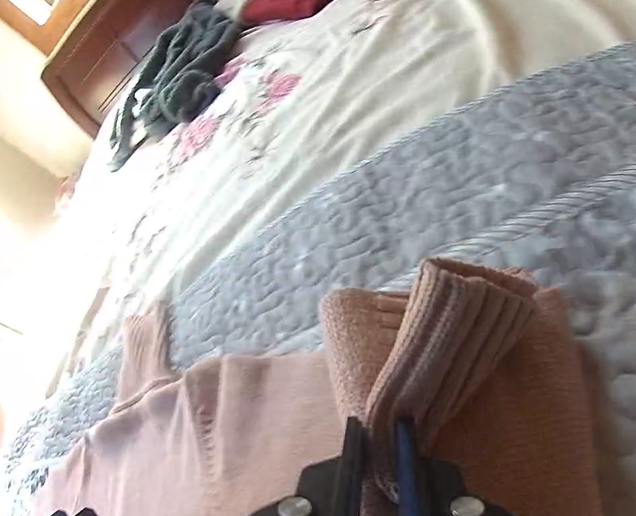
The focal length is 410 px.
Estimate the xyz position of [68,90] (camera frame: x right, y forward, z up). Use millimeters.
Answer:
(-1191, 1572, 840)

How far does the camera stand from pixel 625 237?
0.171 metres

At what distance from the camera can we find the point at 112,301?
0.734 meters

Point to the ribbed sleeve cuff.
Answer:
[458, 340]

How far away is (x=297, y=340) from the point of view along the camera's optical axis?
1.005 feet

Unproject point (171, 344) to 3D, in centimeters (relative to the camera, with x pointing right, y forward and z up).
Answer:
(-18.7, 48.8, -10.1)

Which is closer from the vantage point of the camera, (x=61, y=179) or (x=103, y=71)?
(x=103, y=71)

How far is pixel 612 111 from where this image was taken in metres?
0.217

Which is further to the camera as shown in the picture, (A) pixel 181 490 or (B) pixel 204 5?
(B) pixel 204 5

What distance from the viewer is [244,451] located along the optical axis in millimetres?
272

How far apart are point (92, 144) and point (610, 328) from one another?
2167mm

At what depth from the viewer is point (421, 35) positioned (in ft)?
1.508

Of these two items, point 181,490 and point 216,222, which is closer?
point 181,490

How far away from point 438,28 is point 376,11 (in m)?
0.196

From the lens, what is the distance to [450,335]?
0.118 m

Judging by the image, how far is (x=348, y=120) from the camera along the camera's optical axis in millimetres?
436

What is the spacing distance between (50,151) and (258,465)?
234.3 centimetres

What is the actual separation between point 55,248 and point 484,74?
2146 millimetres
